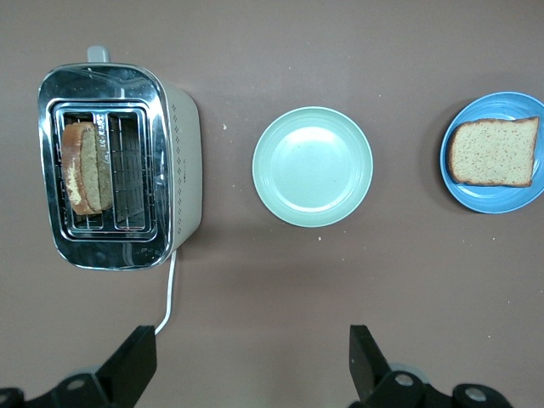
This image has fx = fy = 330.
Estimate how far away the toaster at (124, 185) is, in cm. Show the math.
Real size ≈ 24.3 cm
Edge pixels: (113, 62), (132, 268)
Size in the image = √((132 − 113)² + (268 − 62)²) = 207 px
Distance from the camera = focal length × real size / size in the image = 330 × 24.3 / 207 = 38.7 cm
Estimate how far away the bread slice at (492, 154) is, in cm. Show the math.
Real size ≈ 10.9 cm
Edge pixels: (492, 185), (494, 119)
Size in the image = √((494 − 492)² + (185 − 119)²) = 66 px
Distance from the camera = focal length × real size / size in the image = 330 × 10.9 / 66 = 54.5 cm
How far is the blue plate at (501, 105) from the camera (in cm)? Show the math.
Real size ≈ 19.6 cm
Edge pixels: (491, 94), (491, 212)
Size in the image = 212 − 94 = 118 px
Distance from the camera = focal length × real size / size in the image = 330 × 19.6 / 118 = 54.8 cm
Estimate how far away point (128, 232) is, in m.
0.404
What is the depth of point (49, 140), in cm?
38.4
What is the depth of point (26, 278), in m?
0.607
